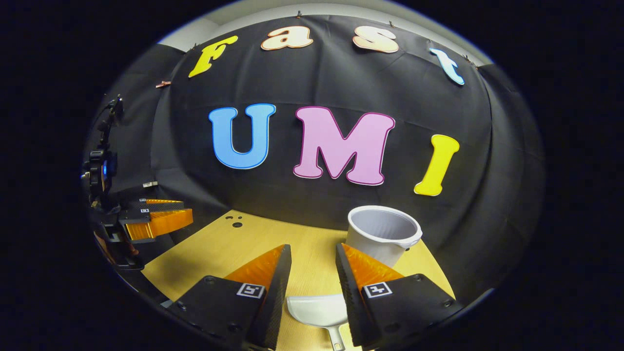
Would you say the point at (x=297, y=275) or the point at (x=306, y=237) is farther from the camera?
point at (x=306, y=237)
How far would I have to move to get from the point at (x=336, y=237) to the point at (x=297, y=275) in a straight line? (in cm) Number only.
30.1
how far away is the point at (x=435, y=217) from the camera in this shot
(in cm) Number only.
58.2
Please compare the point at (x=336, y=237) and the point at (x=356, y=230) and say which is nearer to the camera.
point at (x=356, y=230)
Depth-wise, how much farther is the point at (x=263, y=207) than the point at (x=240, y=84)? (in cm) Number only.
23.6
